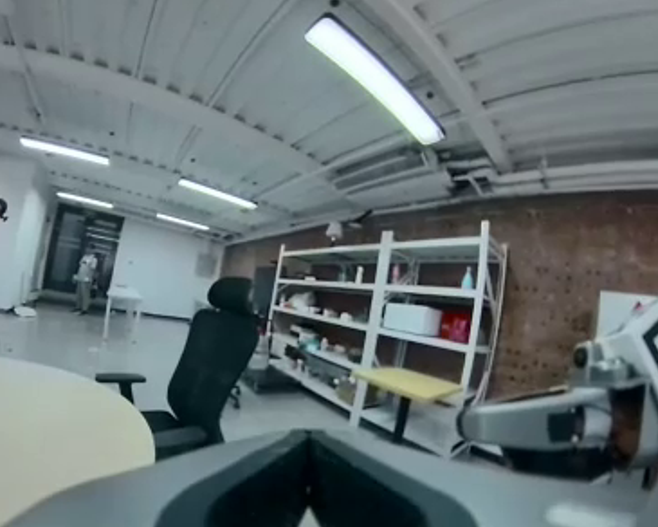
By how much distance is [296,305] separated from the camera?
12.519 ft

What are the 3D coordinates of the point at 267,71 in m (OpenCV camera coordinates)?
(-0.445, -1.536, 1.911)

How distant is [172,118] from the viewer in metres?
2.491

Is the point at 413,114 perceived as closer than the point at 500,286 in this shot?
Yes

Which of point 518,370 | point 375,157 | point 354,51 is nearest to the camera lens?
point 354,51

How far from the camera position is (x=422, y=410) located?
8.255 ft

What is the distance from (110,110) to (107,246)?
3463 mm

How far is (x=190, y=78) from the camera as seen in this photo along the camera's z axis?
1.955 metres

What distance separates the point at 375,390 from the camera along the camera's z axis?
269.7 cm

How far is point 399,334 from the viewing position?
90.69 inches

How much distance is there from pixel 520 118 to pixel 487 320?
175.5 cm

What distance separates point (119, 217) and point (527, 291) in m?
6.688

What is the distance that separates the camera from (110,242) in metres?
4.606

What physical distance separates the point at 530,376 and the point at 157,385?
3557mm

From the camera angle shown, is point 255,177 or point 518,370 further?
point 255,177

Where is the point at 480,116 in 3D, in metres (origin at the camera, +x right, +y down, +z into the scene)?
(1.156, -1.126, 1.857)

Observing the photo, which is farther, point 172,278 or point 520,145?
point 172,278

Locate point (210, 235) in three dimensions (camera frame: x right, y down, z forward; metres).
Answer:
(-2.675, -0.679, 5.789)

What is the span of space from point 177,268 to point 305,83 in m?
4.734

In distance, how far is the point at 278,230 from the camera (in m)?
5.314

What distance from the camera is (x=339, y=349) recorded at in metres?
3.113

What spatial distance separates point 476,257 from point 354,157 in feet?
5.114

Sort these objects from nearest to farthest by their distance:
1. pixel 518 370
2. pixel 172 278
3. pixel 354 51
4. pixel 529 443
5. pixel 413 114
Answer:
pixel 529 443 < pixel 354 51 < pixel 413 114 < pixel 518 370 < pixel 172 278
